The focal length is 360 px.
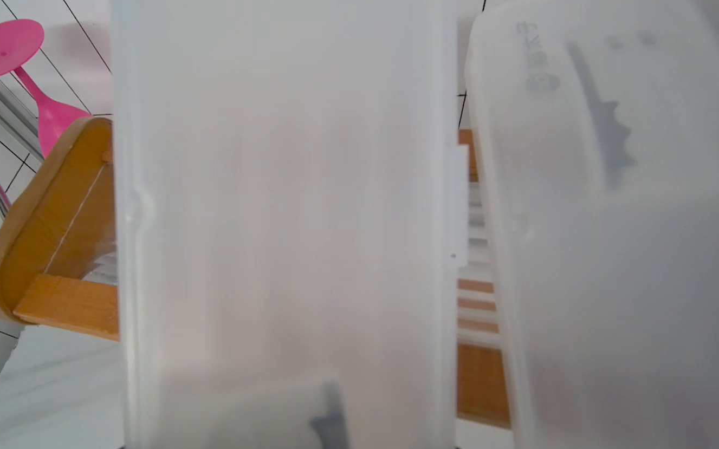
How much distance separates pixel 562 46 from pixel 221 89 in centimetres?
14.4

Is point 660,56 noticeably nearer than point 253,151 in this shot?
No

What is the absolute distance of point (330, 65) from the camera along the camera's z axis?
0.078 metres

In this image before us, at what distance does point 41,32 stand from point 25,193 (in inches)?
9.24

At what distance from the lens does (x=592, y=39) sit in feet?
0.536

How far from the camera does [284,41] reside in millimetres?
76

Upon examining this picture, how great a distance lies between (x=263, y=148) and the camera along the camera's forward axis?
0.074 m

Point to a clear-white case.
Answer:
(286, 187)

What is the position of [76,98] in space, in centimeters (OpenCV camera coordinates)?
(-38.4, -16.1, 44.9)

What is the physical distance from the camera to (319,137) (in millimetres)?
76

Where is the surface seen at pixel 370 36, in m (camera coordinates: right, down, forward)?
(0.001, -0.035, 0.080)

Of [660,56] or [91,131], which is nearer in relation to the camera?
[660,56]

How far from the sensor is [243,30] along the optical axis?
75 mm

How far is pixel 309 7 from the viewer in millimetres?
78

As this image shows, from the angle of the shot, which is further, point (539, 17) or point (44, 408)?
point (44, 408)

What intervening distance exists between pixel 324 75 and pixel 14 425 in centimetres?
59.2

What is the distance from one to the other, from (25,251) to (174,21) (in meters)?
0.145

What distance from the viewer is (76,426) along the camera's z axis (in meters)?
0.372
